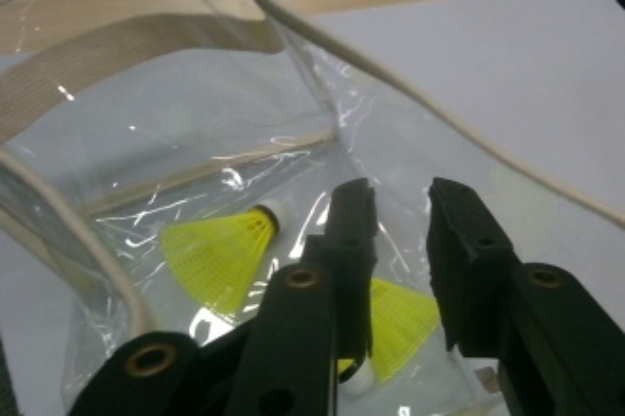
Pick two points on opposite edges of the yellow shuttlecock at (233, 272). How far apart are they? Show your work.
Actual size: about 6.3 cm
Endpoints: (219, 218), (242, 304)
Apparent size = sqrt((242 - 219)^2 + (304 - 218)^2) = 89 px
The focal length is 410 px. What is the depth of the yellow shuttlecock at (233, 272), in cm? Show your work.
Depth = focal length * actual size / apparent size = 410 * 6.3 / 89 = 29.0 cm
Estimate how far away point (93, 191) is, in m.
0.28
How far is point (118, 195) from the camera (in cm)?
28.8
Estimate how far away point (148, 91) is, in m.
0.33
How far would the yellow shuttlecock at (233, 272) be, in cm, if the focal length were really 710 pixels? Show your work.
Depth = focal length * actual size / apparent size = 710 * 6.3 / 89 = 50.3 cm
